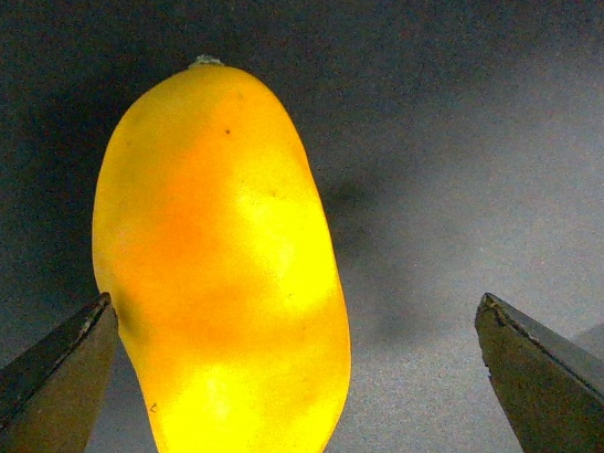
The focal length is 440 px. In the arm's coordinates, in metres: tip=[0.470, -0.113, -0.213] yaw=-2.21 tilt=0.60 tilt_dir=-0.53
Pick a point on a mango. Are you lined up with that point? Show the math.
Mango: pixel (223, 265)
Going straight down, the gripper lands at: (285, 304)
Gap right in the image ≈ -0.013 m
Gap up in the image ≈ 0.009 m
Image right, in the arm's axes = (cos(yaw), sin(yaw)) = (cos(-2.21), sin(-2.21)) = (-0.597, -0.803)
Image up, in the arm's axes = (-sin(yaw), cos(yaw)) = (0.803, -0.597)
Move = gap right × image right + gap up × image up = -0.013 × (-0.597, -0.803) + 0.009 × (0.803, -0.597) = (0.015, 0.005) m
Target = tip + move = (0.470, -0.113) + (0.015, 0.005) = (0.485, -0.108) m
Distance to move = √(0.015² + 0.005²) = 0.016 m
Lined up (within 0.02 m)? 0.016 < 0.02, so yes
